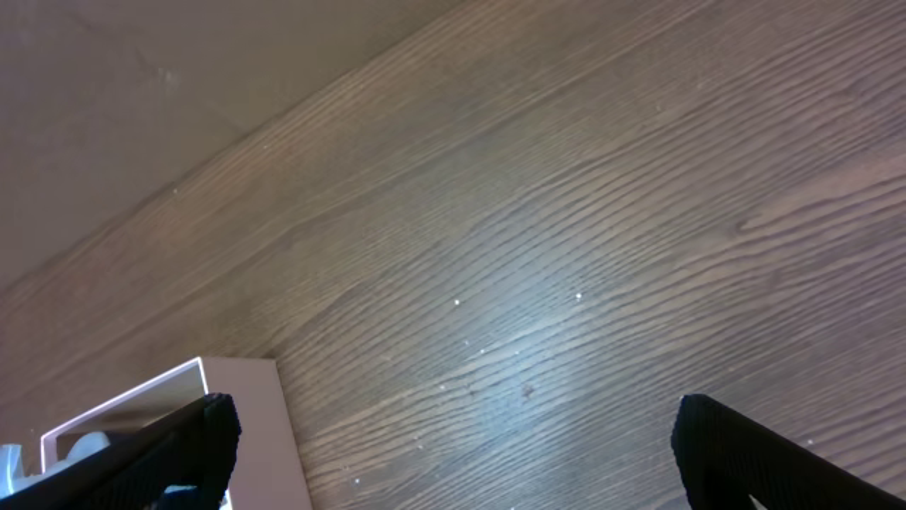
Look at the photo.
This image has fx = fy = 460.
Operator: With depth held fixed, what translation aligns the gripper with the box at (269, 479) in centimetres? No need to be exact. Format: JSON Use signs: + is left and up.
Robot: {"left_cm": 16, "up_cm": -28}
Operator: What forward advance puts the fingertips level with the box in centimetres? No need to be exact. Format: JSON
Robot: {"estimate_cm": 21}
